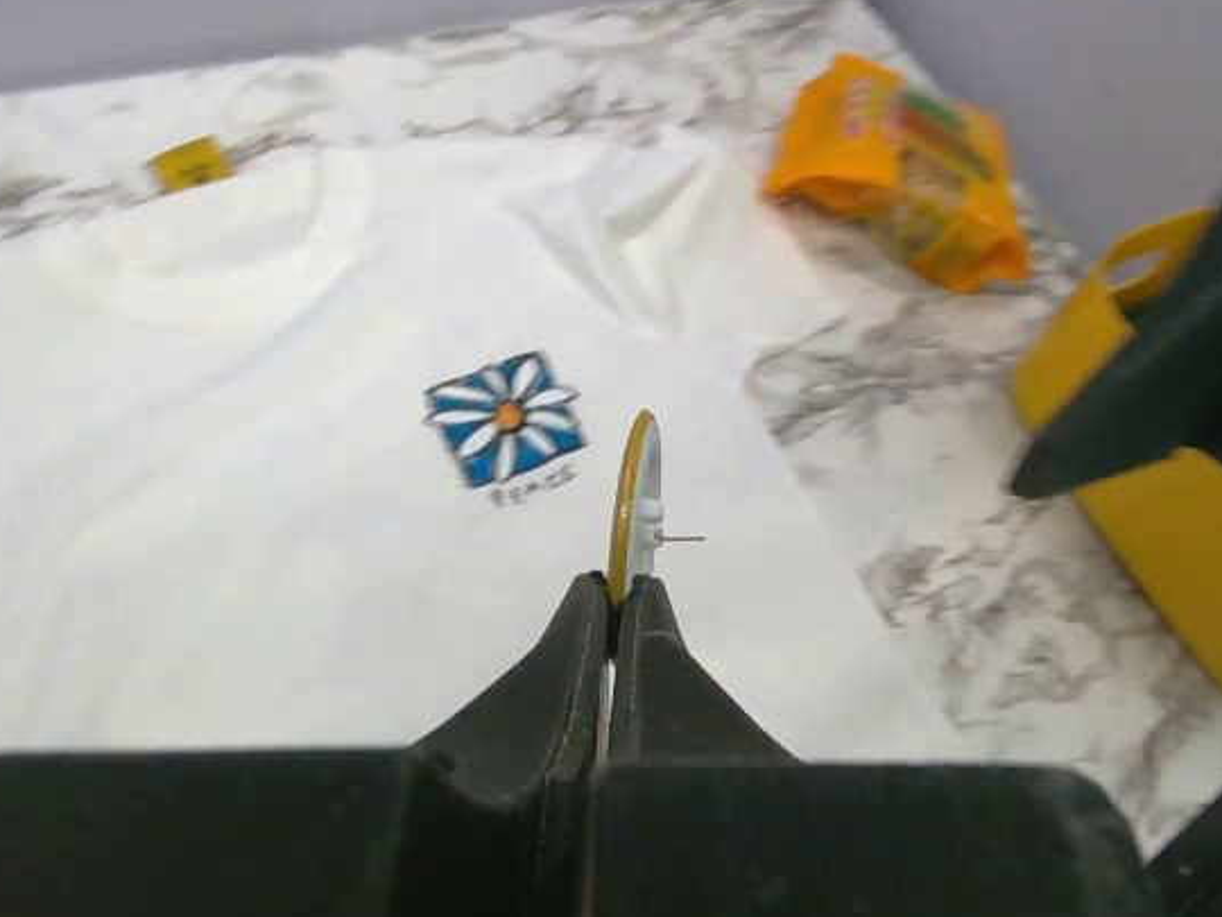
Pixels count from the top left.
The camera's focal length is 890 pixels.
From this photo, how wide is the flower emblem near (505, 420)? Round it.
8cm

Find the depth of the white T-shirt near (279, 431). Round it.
47cm

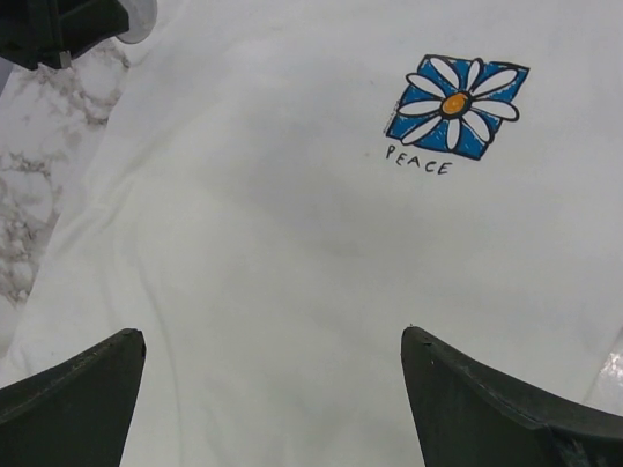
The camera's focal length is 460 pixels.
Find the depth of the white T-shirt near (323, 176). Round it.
35cm

